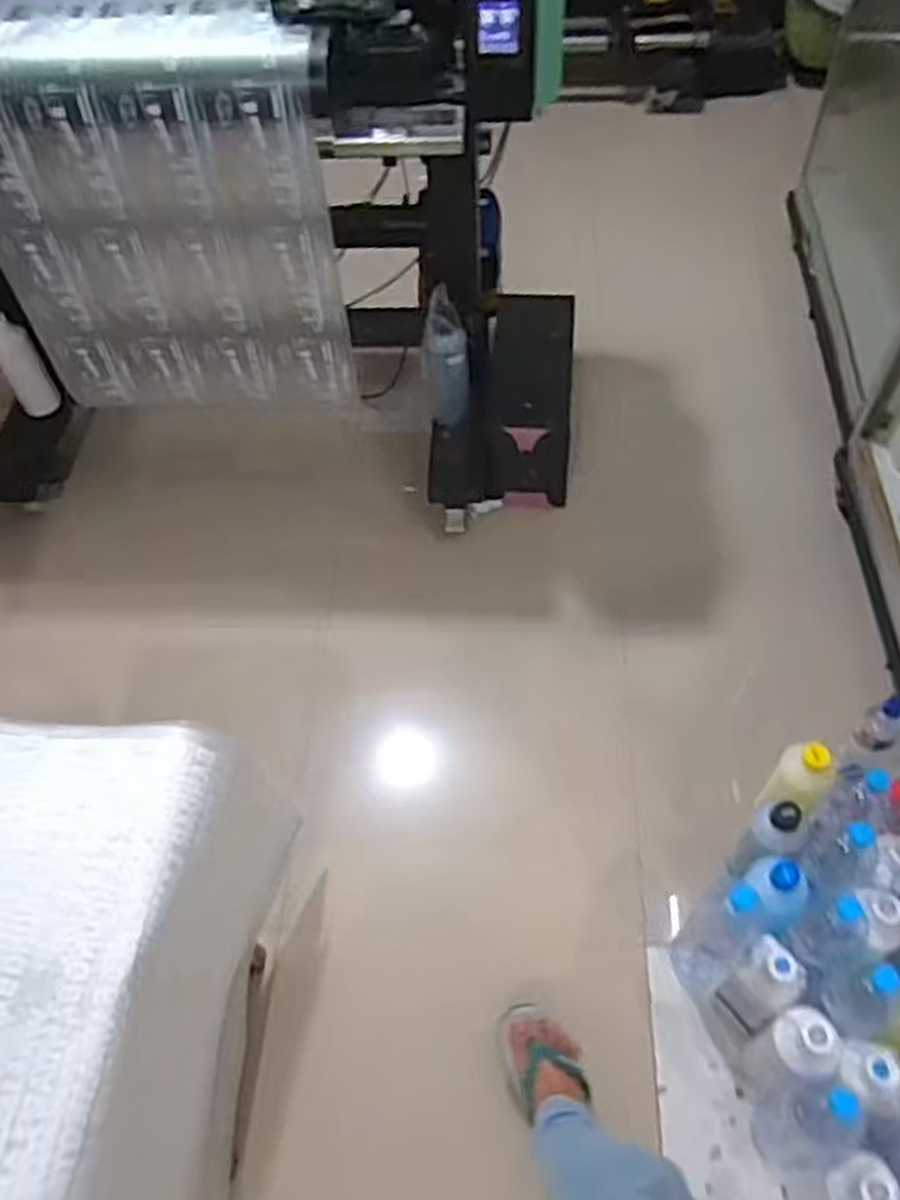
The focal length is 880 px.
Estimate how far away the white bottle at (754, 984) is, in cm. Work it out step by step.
Opposite edges: (791, 953), (730, 1017)
Actual size ≈ 12.6 cm
Size in pixels = √((791 − 730)² + (1017 − 953)²) = 88 px
Depth = focal length × actual size ÷ size in pixels = 880 × 12.6 ÷ 88 = 126.0 cm
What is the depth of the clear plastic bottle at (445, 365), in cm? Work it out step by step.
Opposite edges: (441, 284), (449, 428)
Actual size ≈ 29.7 cm
Size in pixels = √((449 − 441)² + (428 − 284)²) = 144 px
Depth = focal length × actual size ÷ size in pixels = 880 × 29.7 ÷ 144 = 181.5 cm
